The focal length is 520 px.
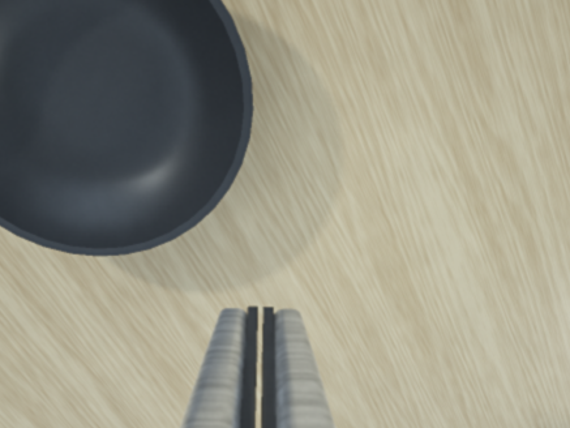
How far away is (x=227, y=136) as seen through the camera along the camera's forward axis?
0.576 ft

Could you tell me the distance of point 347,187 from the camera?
0.205m

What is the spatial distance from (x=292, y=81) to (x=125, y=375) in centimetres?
14.6

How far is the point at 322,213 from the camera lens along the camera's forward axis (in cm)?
20.9

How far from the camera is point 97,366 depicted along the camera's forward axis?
22.8 cm

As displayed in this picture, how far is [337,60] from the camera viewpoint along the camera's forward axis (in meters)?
0.188

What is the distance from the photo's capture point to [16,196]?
17.9cm

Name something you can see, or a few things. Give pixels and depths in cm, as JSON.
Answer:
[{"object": "bowl", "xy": [77, 84], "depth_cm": 18.1}]

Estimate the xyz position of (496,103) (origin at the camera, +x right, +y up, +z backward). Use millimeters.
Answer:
(78, 41, -198)

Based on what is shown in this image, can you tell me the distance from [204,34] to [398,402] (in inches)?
7.24

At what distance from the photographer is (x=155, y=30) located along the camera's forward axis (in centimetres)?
17.6

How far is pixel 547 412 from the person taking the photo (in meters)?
0.254

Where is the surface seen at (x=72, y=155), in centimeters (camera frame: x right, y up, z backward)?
(-7.7, 2.1, -19.0)
